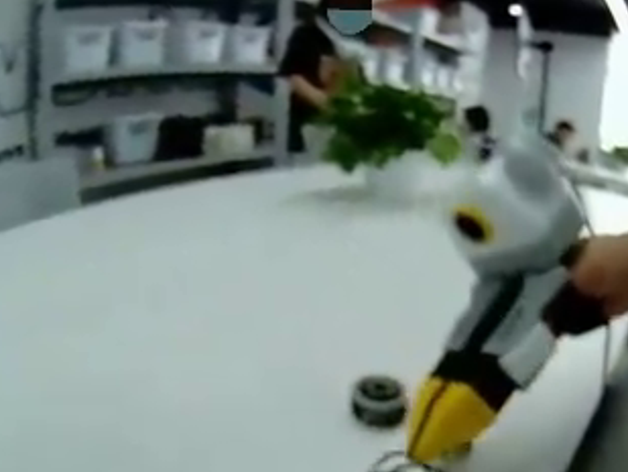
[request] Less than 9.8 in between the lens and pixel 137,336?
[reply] nope
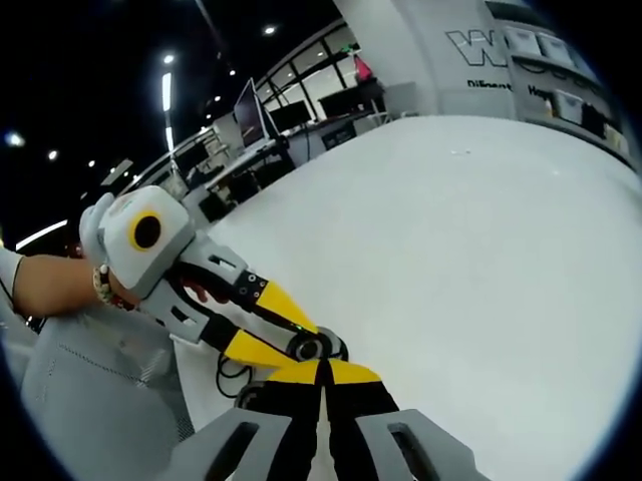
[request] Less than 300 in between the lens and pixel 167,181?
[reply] yep
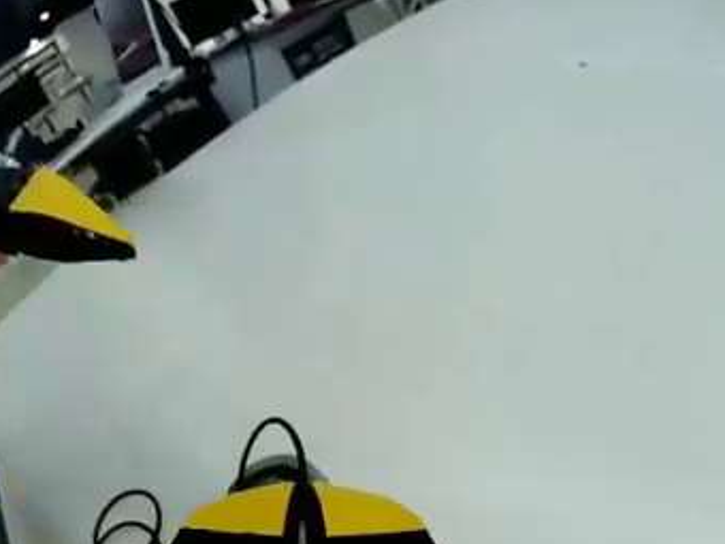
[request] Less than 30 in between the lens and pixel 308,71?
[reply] nope
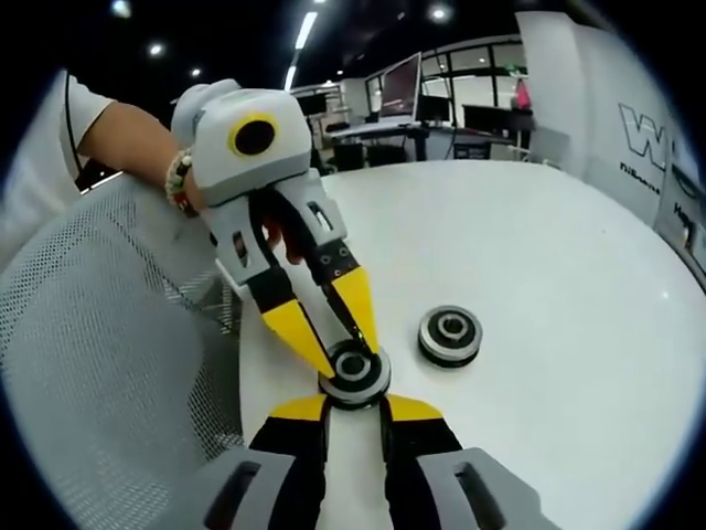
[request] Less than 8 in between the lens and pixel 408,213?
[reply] nope
